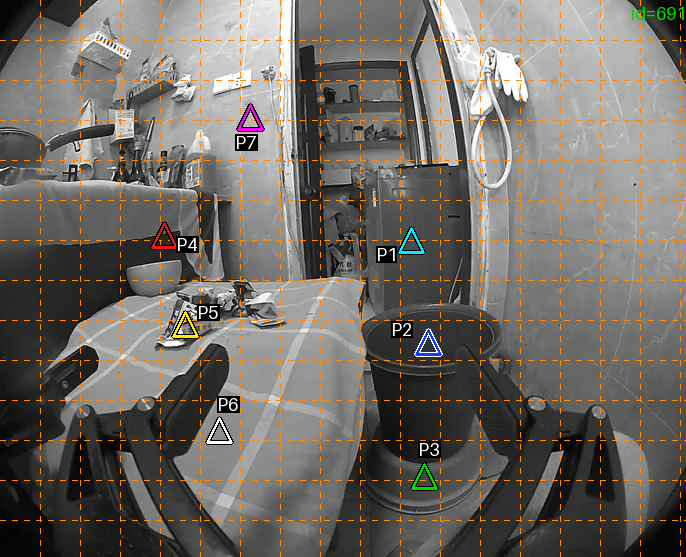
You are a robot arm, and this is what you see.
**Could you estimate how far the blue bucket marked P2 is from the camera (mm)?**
approximately 570 mm

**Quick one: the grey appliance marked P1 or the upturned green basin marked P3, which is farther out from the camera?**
the grey appliance

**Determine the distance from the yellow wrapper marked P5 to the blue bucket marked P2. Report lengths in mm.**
approximately 500 mm

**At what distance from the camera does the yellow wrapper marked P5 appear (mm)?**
approximately 277 mm

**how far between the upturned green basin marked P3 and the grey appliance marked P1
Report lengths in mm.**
approximately 1071 mm

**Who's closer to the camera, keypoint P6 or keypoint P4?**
keypoint P6

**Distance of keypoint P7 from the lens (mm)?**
approximately 840 mm

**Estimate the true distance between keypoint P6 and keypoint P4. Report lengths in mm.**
approximately 584 mm

